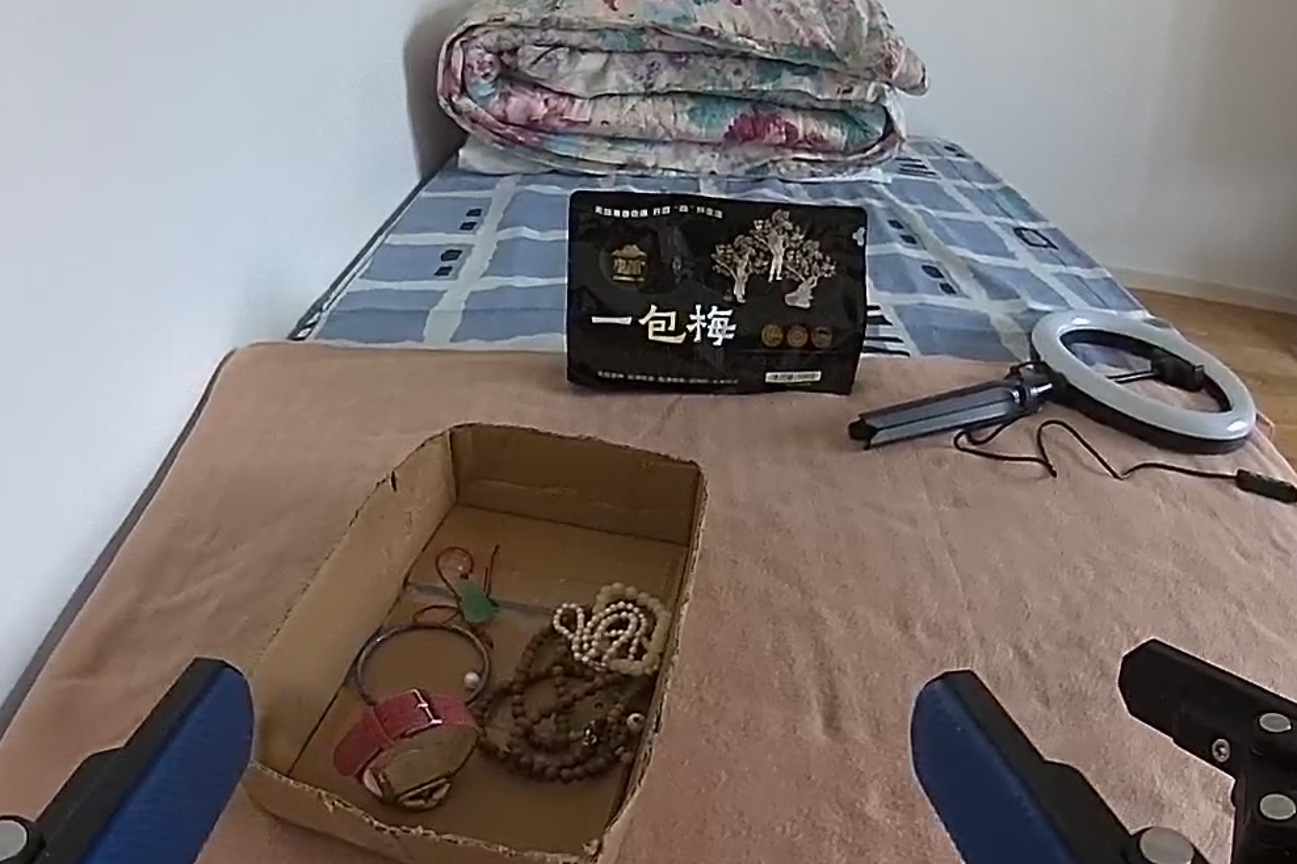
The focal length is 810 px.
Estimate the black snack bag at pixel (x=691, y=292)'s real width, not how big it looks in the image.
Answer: 14.7 cm.
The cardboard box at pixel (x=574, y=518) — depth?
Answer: 50.2 cm.
